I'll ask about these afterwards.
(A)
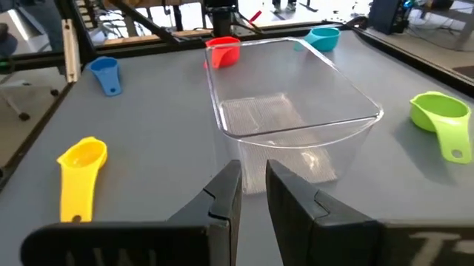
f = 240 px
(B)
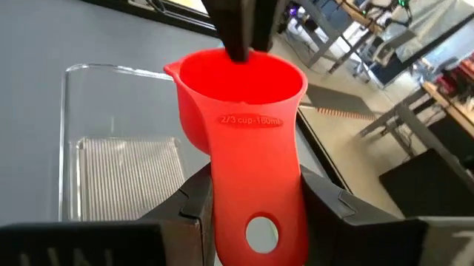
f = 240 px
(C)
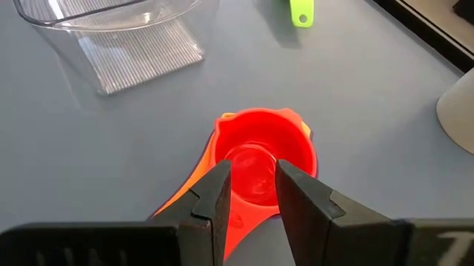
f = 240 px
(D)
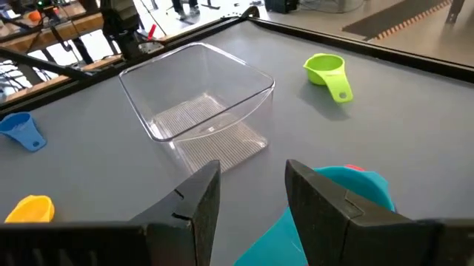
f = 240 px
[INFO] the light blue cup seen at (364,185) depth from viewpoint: 8.4 in
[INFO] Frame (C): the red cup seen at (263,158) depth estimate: 8.0 in
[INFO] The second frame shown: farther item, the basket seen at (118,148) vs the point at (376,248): the basket seen at (118,148)
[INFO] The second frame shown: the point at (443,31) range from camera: 138.7 in
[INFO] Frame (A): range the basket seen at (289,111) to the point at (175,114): 7.8 in
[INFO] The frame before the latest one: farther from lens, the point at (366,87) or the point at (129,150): the point at (366,87)
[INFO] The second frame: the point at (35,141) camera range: 10.3 in
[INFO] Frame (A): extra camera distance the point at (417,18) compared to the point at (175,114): 113.9 in
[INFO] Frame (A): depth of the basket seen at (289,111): 16.3 in
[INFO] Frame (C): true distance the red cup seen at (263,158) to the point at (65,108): 8.1 in
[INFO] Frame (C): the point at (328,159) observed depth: 10.0 in
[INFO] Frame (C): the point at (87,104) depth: 9.8 in
